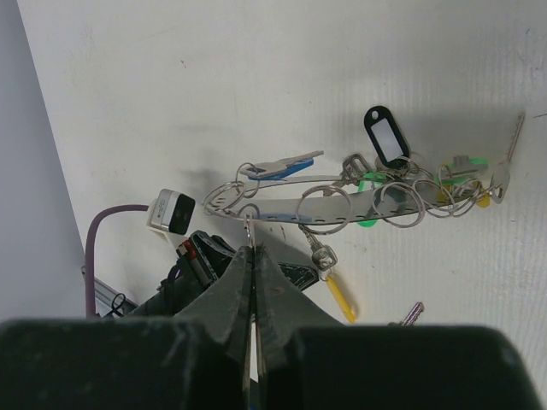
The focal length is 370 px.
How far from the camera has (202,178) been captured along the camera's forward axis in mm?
447

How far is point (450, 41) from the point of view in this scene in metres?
0.232

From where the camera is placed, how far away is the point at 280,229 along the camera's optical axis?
15.14 inches

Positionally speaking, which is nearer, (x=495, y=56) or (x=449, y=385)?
(x=449, y=385)

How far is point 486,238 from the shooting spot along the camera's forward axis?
25.4 centimetres

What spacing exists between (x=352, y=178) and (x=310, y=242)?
87 mm

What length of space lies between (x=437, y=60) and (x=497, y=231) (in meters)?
0.118

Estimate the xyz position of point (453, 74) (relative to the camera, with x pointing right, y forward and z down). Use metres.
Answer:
(0.113, 0.236, -0.082)

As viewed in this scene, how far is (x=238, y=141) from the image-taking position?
1.265 ft

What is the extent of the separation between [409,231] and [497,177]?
75mm

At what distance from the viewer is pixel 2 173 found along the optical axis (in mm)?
734

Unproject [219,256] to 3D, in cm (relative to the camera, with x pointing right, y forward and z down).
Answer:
(-5.4, 36.4, 5.1)

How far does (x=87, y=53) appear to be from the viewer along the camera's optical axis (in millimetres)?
549

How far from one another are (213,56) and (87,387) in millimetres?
384

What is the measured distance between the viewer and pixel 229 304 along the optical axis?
8.6 cm

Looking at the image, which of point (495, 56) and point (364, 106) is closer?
point (495, 56)

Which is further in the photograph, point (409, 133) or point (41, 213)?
point (41, 213)
